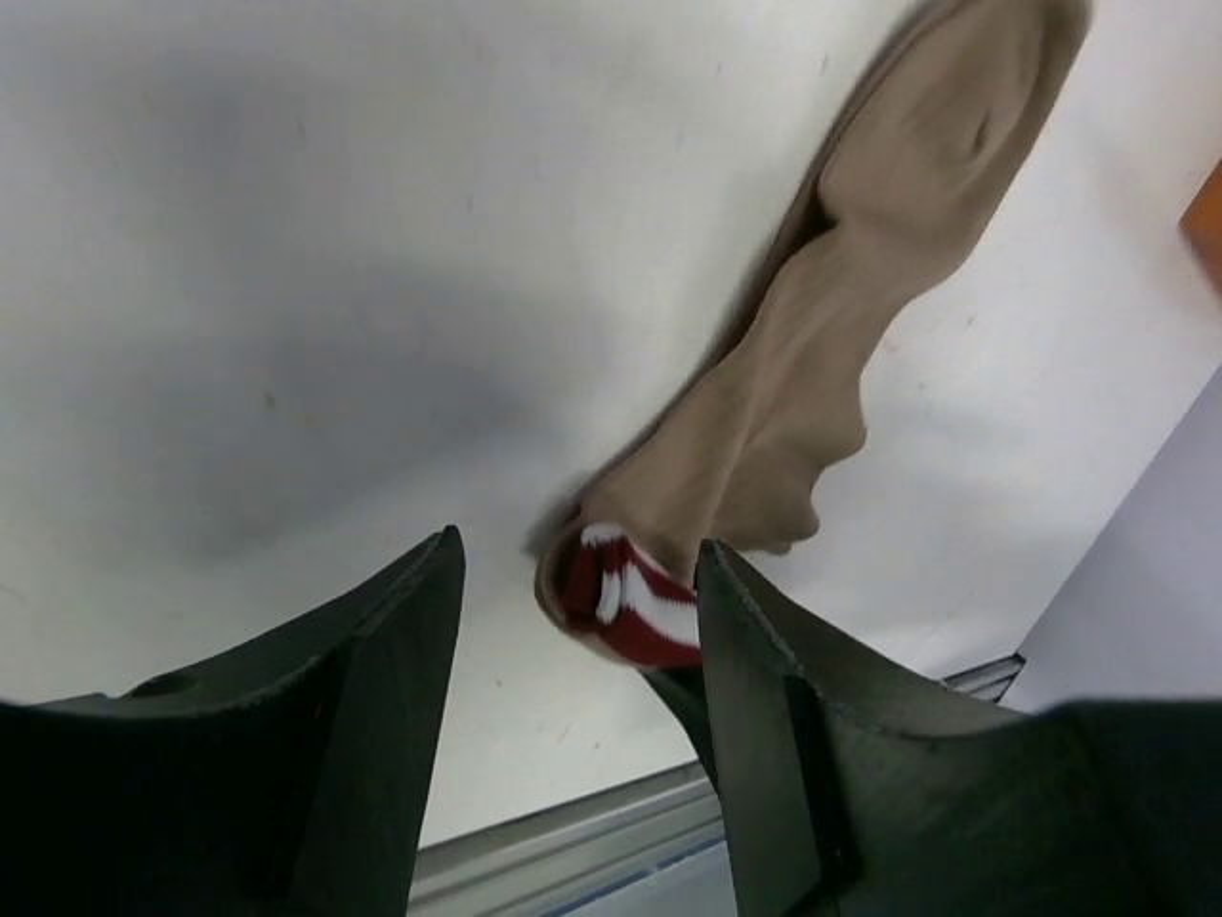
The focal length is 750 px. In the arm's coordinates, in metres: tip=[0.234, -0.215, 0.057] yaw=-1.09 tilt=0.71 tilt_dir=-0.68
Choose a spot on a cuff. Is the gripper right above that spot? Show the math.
Cuff: at (640, 602)
Going straight down, the gripper lands at: (463, 445)
Offset right in the picture: about 0.029 m
Offset up in the picture: about -0.044 m
Picture right, in the arm's axes = (cos(yaw), sin(yaw)) = (cos(-1.09), sin(-1.09)) = (0.462, -0.887)
Picture up, in the arm's axes = (-sin(yaw), cos(yaw)) = (0.887, 0.462)
Move = offset right * picture right + offset up * picture up = 0.029 * (0.462, -0.887) + (-0.044) * (0.887, 0.462) = (-0.026, -0.046) m
New position = tip + move = (0.234, -0.215) + (-0.026, -0.046) = (0.208, -0.261) m
Length of the move = sqrt((-0.026)^2 + (-0.046)^2) = 0.053 m
Lined up (within 0.02 m)? 0.053 >= 0.02, so no
